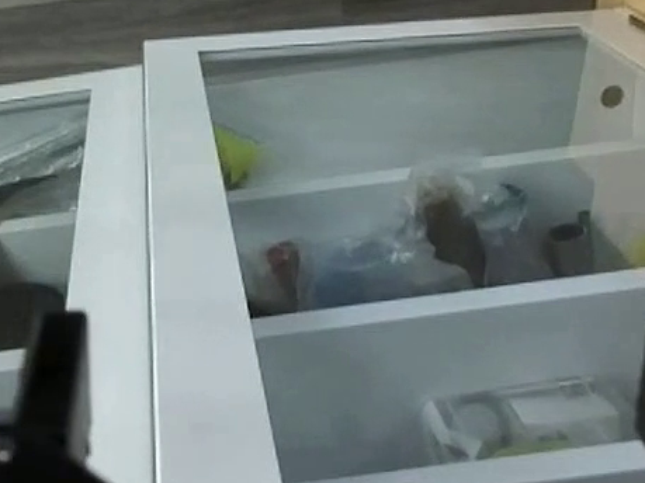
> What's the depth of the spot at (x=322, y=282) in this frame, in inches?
40.9 in
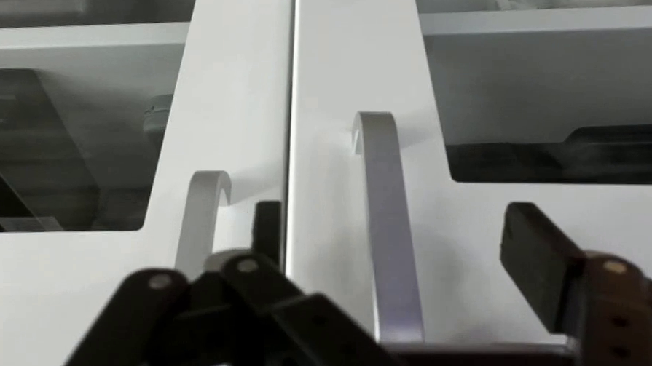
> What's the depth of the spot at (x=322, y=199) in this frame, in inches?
8.3 in
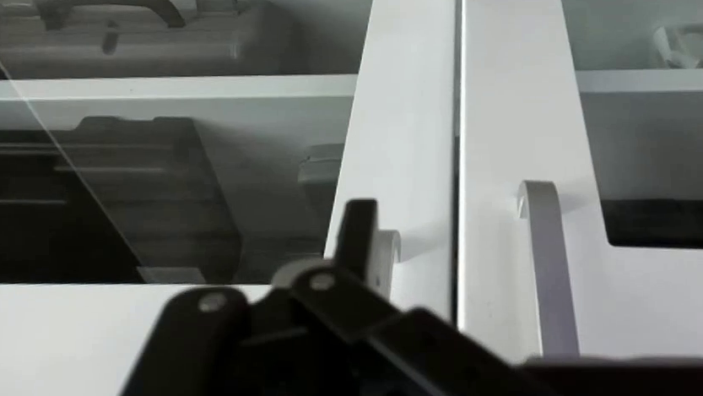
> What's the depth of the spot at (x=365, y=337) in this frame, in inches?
3.7 in
